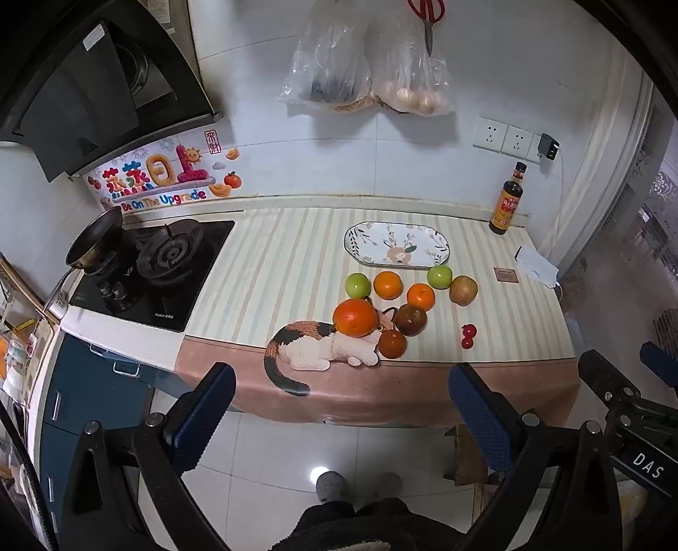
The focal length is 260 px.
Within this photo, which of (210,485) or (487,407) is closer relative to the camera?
(487,407)

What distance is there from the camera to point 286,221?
732 mm

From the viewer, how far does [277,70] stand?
433 mm

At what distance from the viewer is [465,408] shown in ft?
0.303

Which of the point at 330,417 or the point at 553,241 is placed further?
the point at 553,241

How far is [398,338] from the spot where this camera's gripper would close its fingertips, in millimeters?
347

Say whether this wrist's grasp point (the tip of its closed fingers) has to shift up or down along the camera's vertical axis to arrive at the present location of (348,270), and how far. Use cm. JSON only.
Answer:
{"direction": "up", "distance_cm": 7.6}

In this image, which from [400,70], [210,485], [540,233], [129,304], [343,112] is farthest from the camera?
[210,485]

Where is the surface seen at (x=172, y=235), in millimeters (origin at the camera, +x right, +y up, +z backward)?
(-539, 167, -696)

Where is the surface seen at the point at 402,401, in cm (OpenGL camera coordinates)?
(11.4, -20.6, -43.1)

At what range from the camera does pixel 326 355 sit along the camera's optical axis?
0.489 metres

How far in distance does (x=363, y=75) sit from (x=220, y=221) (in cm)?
60.2

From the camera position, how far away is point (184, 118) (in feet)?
1.486

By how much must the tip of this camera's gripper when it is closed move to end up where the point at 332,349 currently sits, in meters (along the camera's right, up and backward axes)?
(-0.014, -0.086, -0.365)

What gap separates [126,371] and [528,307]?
1126 mm

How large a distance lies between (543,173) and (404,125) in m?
0.452

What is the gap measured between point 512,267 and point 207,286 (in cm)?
82.0

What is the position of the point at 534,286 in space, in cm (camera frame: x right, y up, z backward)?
(53.0, 0.3, -56.4)

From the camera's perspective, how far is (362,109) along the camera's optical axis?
0.513m

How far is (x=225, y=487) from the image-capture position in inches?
33.88

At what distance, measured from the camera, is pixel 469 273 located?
1.961 feet

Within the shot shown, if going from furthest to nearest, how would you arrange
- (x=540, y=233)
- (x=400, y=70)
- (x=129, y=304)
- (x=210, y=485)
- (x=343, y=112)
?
(x=210, y=485) > (x=540, y=233) > (x=129, y=304) > (x=343, y=112) > (x=400, y=70)

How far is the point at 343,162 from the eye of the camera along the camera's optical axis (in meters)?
0.646

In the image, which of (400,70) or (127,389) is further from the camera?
(127,389)

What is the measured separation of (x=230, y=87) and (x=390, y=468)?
4.783ft

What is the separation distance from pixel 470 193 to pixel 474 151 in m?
0.144

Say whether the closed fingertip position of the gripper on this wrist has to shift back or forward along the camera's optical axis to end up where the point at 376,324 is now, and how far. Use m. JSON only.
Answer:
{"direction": "forward", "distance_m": 0.361}
